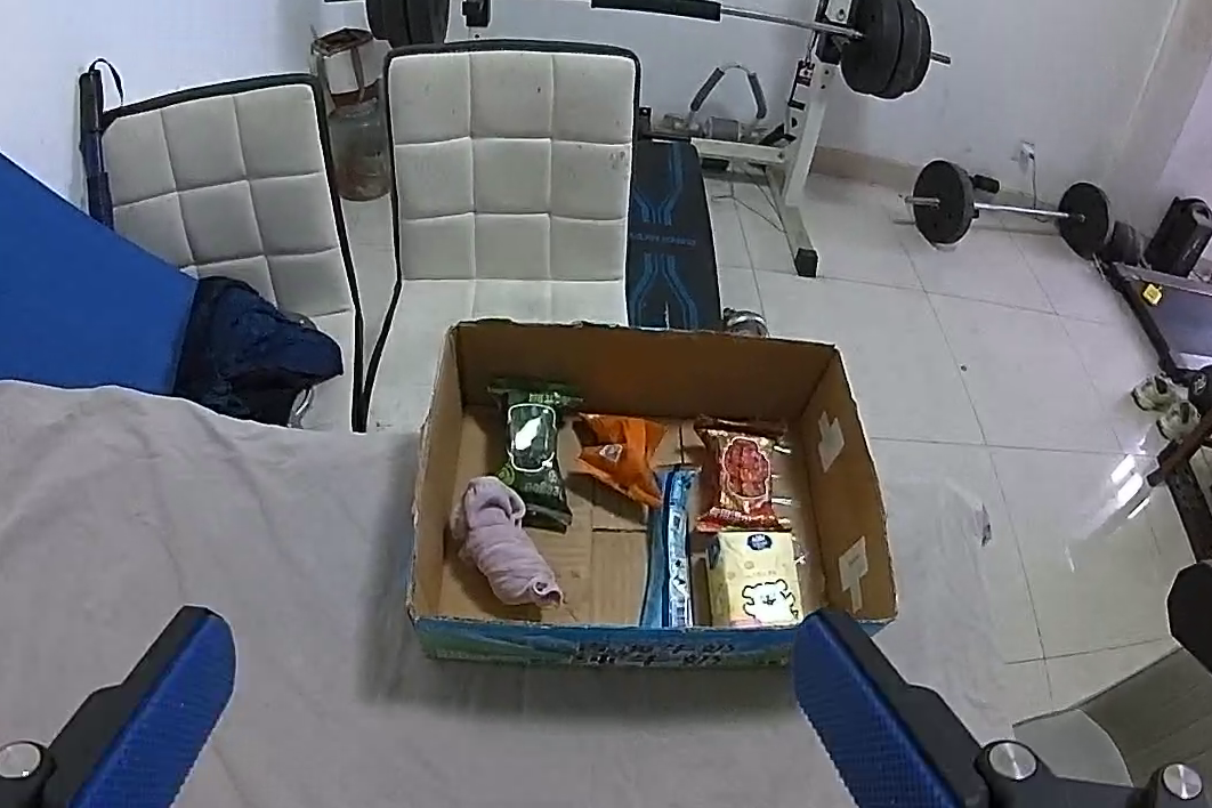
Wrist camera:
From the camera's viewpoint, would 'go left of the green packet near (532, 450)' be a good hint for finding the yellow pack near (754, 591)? no
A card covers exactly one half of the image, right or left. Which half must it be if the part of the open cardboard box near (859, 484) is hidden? right
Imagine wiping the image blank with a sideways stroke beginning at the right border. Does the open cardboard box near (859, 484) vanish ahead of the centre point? yes
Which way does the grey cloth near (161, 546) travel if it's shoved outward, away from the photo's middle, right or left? left
